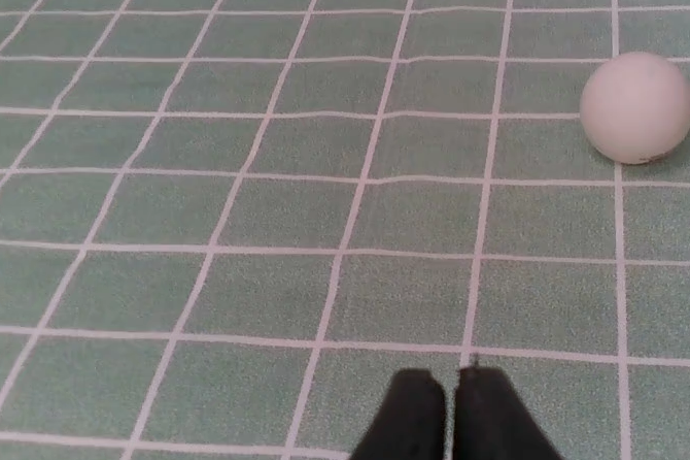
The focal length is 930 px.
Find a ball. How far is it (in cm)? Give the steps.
Position in the image: (636, 97)
Edges: (585, 133), (688, 82)
Span in the image = √((688 - 585)² + (133 - 82)²) = 115 px
Real span ≈ 4.0 cm
Distance from the camera = focal length × real span / span in the image = 930 × 4.0 / 115 = 32.3 cm
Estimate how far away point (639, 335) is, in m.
0.290
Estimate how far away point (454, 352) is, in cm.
28.9
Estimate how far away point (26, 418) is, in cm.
28.0
